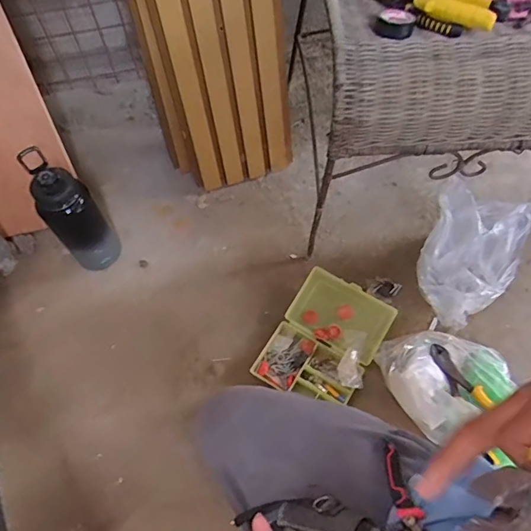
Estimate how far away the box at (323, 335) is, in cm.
79.5
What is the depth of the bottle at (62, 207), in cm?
78.1
